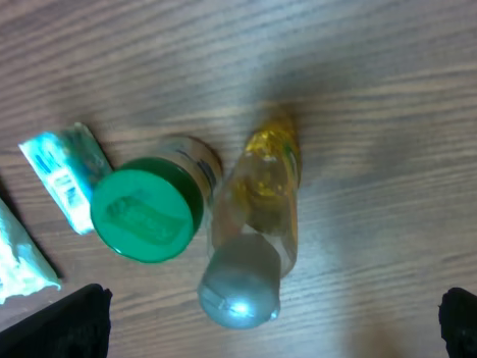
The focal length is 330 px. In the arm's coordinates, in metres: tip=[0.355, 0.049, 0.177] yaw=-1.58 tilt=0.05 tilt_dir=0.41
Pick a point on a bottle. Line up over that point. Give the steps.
Bottle: pixel (253, 228)
Spot straight below the gripper: (287, 179)
Gap right in the picture ≈ -0.014 m
Gap up in the picture ≈ -0.002 m
Picture right, in the arm's axes = (cos(yaw), sin(yaw)) = (cos(-1.58), sin(-1.58)) = (-0.009, -1.000)
Picture up, in the arm's axes = (-sin(yaw), cos(yaw)) = (1.000, -0.009)
Move = gap right × picture right + gap up × picture up = -0.014 × (-0.009, -1.000) + (-0.002) × (1.000, -0.009) = (-0.002, 0.014) m
Goal = tip + move = (0.355, 0.049) + (-0.002, 0.014) = (0.353, 0.063) m
Length of the move = √((-0.002)² + 0.014²) = 0.014 m
Lined up already (within 0.02 m)? 0.014 < 0.02, so yes
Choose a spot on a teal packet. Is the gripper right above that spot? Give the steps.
Teal packet: pixel (63, 152)
Spot straight below the gripper: (287, 179)
Gap right in the picture ≈ -0.158 m
Gap up in the picture ≈ 0.002 m
Picture right, in the arm's axes = (cos(yaw), sin(yaw)) = (cos(-1.58), sin(-1.58)) = (-0.009, -1.000)
Picture up, in the arm's axes = (-sin(yaw), cos(yaw)) = (1.000, -0.009)
Move = gap right × picture right + gap up × picture up = -0.158 × (-0.009, -1.000) + 0.002 × (1.000, -0.009) = (0.003, 0.158) m
Goal = tip + move = (0.355, 0.049) + (0.003, 0.158) = (0.358, 0.207) m
Length of the move = √(0.003² + 0.158²) = 0.158 m
Lined up (within 0.02 m)? 0.158 ≥ 0.02, so no
